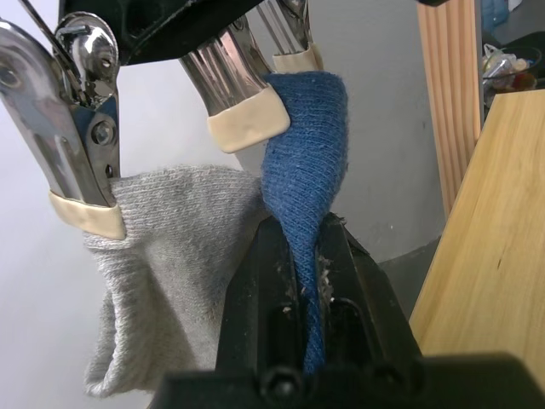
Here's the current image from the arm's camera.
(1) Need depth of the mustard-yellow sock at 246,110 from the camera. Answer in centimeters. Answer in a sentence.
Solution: I don't see any mustard-yellow sock in this image.
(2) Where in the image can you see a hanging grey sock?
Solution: 162,255
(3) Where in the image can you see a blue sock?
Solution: 309,144
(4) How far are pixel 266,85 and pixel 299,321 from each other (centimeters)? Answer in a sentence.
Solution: Measured point to point, pixel 266,85 and pixel 299,321 are 5.3 centimeters apart.
